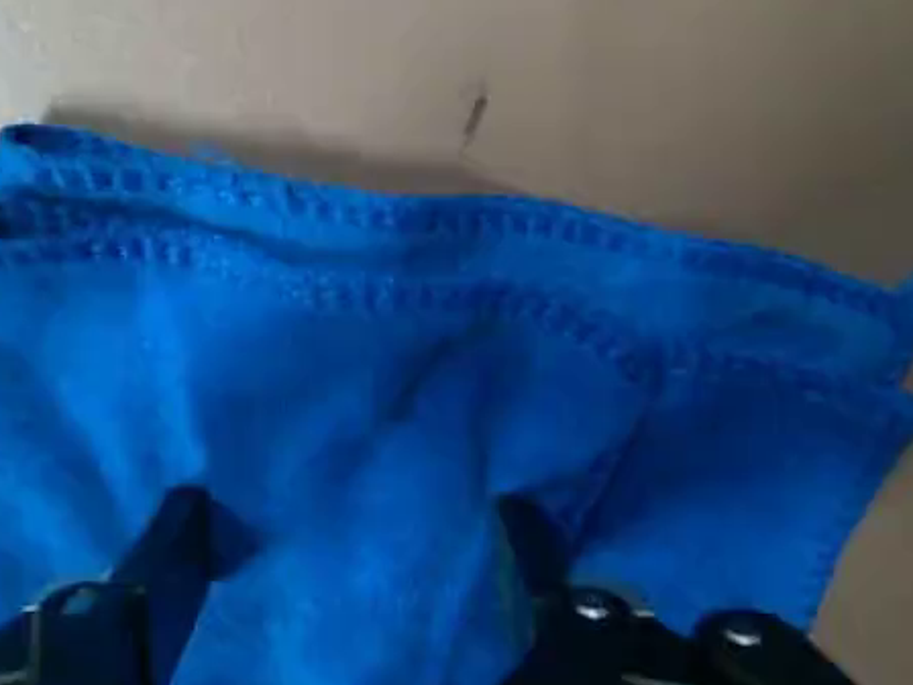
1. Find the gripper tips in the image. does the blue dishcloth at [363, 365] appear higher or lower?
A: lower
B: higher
B: higher
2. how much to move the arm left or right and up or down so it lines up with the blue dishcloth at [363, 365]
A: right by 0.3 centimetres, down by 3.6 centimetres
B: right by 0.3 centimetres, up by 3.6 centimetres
B: right by 0.3 centimetres, up by 3.6 centimetres
